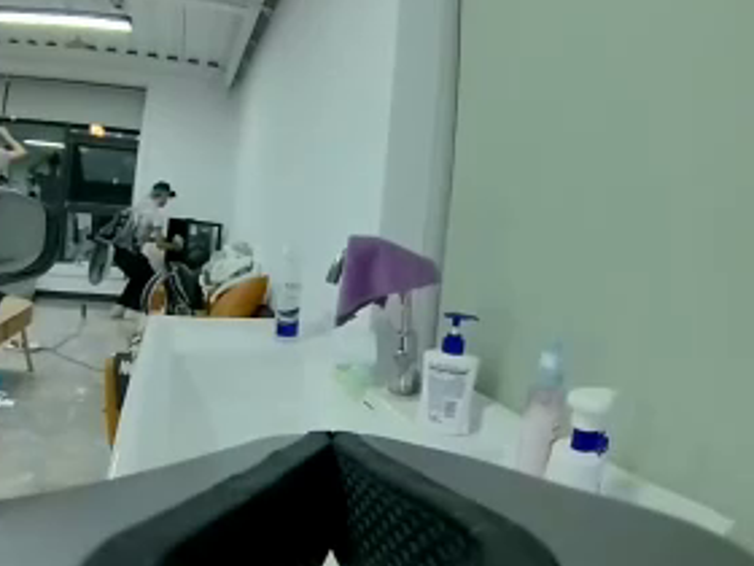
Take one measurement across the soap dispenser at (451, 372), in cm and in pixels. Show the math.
True span ~ 16.3 cm
Edges: (451, 313), (451, 432)
Span in the image = 432 - 313 = 119 px
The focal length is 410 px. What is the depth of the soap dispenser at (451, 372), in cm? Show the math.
Distance = focal length * true span / span in the image = 410 * 16.3 / 119 = 56.2 cm
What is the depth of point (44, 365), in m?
2.223
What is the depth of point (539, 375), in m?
0.397
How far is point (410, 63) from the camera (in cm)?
95.8
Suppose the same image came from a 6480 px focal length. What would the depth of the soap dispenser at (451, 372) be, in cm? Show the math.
Distance = focal length * true span / span in the image = 6480 * 16.3 / 119 = 887.6 cm
